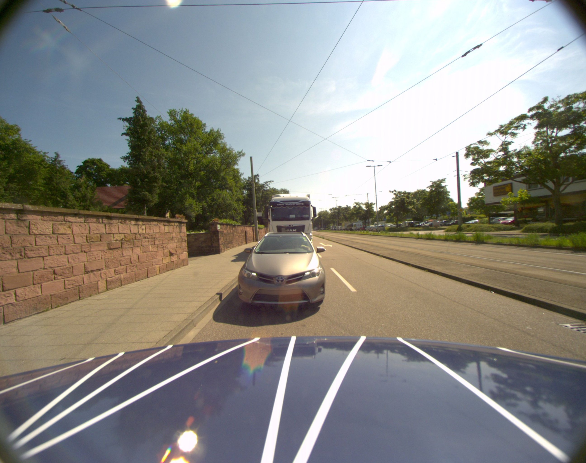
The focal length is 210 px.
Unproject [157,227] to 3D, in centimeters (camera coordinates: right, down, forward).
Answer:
(-471, -21, 708)

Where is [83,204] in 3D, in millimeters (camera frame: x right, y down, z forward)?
(-20565, -2887, 20133)

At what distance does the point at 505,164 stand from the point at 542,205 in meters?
11.7

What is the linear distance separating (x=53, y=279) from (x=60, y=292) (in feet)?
0.95

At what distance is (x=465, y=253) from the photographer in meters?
10.2

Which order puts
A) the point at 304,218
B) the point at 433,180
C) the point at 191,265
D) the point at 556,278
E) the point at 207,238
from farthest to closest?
1. the point at 433,180
2. the point at 207,238
3. the point at 304,218
4. the point at 191,265
5. the point at 556,278

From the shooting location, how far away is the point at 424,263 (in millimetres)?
8458

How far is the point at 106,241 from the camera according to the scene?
515 cm

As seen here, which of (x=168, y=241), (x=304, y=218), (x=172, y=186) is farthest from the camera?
(x=172, y=186)

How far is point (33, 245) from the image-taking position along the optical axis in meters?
3.72

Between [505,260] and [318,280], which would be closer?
[318,280]

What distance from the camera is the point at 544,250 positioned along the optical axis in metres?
9.19

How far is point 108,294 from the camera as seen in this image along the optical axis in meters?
5.11

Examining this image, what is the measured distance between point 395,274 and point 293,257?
4.37m

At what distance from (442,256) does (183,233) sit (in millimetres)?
11837

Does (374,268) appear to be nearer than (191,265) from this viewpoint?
Yes

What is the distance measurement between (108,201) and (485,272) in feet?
170

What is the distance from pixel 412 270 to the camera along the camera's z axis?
7.61 m

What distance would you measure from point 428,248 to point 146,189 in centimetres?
1948

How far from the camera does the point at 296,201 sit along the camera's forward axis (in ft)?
38.0

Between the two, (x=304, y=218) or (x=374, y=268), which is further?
(x=304, y=218)

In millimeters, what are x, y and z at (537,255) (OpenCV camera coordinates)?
(10176, 905, 8607)

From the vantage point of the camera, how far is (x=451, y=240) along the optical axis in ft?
48.8
